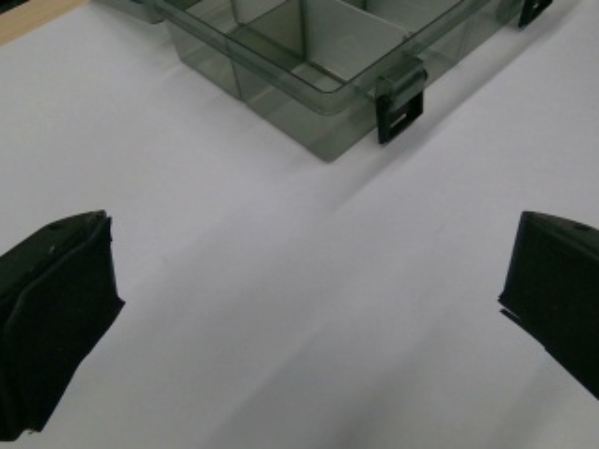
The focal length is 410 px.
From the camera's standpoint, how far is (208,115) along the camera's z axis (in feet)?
0.700

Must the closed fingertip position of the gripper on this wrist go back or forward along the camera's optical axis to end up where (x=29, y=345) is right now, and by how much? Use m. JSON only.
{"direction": "back", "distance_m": 0.051}

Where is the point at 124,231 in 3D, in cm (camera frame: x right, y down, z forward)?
(-7.7, 0.3, 17.6)

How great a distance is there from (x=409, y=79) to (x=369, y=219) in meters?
0.061

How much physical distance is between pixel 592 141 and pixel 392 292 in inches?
4.65

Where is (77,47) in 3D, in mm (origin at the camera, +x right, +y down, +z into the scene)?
(-147, -117, 260)

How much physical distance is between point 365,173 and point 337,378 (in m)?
0.090

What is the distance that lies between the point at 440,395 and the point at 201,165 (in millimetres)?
139

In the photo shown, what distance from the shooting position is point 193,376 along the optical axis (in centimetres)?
13.9

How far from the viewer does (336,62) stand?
0.692 feet

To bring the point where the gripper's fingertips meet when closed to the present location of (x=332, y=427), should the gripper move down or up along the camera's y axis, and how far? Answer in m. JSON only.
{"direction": "down", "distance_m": 0.057}

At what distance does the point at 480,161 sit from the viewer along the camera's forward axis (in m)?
0.182

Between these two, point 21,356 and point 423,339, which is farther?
point 423,339

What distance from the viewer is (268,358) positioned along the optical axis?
0.463 feet

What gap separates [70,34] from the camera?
27.0 centimetres

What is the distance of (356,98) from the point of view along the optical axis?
0.528 feet

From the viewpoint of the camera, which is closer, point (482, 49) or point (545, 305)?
point (545, 305)

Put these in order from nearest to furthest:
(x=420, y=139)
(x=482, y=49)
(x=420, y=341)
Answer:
(x=420, y=341)
(x=420, y=139)
(x=482, y=49)

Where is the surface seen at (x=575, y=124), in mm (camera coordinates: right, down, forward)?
(126, -46, 190)

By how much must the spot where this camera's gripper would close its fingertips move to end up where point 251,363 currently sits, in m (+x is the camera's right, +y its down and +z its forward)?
(-0.021, 0.041, 0.027)

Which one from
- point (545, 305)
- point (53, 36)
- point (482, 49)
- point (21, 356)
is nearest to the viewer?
point (21, 356)

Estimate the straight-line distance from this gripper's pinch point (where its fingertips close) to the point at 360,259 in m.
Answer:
0.050

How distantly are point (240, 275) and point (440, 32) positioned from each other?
13.4 cm

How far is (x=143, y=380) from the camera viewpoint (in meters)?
0.140

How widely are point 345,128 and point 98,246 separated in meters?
0.121

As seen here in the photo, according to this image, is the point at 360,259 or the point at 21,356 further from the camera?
the point at 360,259

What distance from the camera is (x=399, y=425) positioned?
127 mm
